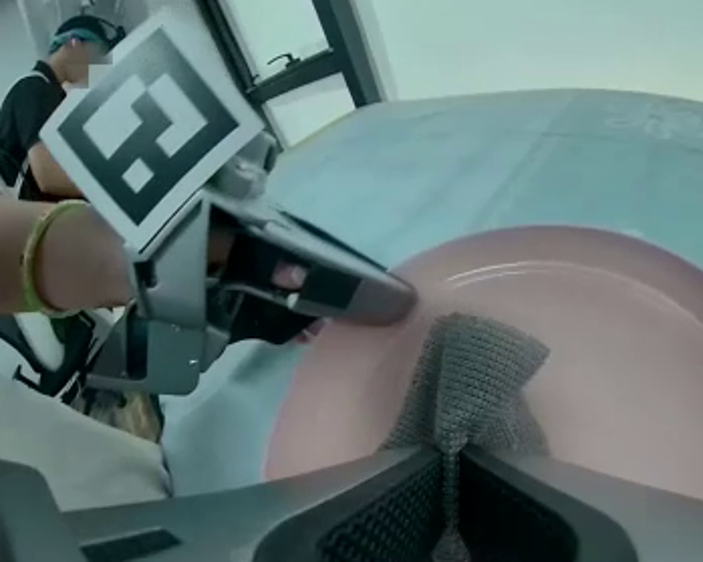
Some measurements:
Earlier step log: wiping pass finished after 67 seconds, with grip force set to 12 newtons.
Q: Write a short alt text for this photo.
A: A gripper pinches a textured cloth over a pink plate while a second hand-held gripper reaches in.
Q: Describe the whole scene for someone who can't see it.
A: A round pink plate sits on a pale blue-green surface, with a grey cloth held over it by the gripper at the bottom of the view. On the left, an arm with a yellowish bracelet works another gripper that carries a black and white square marker. A person in a dark top and a window frame are visible in the background.
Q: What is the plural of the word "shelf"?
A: Shelves
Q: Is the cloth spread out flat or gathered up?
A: The cloth is gathered up where the gripper jaws pinch it.
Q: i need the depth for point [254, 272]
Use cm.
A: 14.9 cm
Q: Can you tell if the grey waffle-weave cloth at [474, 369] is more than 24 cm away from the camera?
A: no
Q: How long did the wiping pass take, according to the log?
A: The wiping pass took 67 seconds.
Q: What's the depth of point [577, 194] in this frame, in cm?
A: 22.1 cm
